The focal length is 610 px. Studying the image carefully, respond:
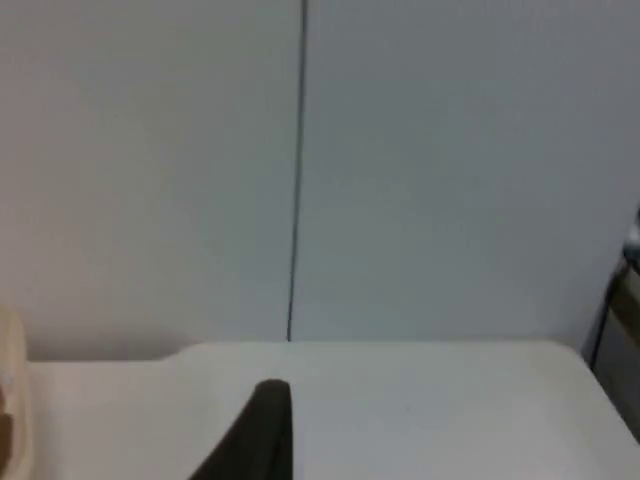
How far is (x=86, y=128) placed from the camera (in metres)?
0.593

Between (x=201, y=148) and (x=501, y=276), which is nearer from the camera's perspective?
(x=201, y=148)

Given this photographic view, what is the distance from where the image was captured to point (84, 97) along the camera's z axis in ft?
1.889

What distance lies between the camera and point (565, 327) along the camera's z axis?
32.69 inches

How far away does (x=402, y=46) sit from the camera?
0.586 metres

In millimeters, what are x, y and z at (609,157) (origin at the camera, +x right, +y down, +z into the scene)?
(324, -112, 685)

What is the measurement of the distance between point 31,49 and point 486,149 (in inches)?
17.94

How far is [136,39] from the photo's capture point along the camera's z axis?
0.552 meters

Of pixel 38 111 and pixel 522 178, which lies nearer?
pixel 38 111

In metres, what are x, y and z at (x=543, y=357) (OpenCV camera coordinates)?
(0.292, 0.130, 0.799)

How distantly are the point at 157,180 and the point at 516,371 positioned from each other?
1.609 feet

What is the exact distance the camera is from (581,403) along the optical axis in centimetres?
73.4

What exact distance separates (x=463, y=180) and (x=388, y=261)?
12.9 cm

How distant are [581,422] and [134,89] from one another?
603mm

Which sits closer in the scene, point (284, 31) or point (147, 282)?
point (284, 31)

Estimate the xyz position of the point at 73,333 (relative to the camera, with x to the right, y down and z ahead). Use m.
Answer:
(-0.292, 0.090, 0.730)

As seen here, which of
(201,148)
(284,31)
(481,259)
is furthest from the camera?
(481,259)

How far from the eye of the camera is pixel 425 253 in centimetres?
73.1

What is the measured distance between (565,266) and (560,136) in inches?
7.23

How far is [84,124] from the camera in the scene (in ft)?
1.938

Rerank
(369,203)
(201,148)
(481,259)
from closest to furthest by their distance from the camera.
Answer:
1. (201,148)
2. (369,203)
3. (481,259)

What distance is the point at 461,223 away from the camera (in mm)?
712

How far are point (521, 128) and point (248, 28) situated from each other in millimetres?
303
